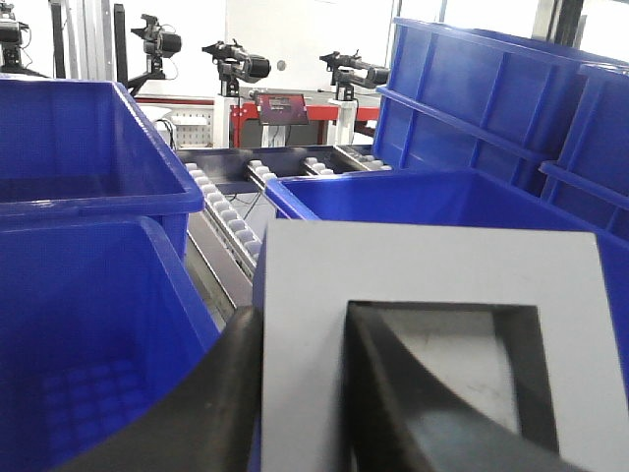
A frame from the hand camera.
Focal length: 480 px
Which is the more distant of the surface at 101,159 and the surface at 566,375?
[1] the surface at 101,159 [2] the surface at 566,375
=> 1
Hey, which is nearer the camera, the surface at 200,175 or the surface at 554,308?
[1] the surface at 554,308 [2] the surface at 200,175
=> 1
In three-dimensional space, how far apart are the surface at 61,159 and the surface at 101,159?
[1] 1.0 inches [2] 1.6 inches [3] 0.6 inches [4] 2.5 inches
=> 4
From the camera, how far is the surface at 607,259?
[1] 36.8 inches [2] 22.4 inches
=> 2
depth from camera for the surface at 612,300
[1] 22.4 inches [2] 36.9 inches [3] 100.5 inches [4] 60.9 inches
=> 1
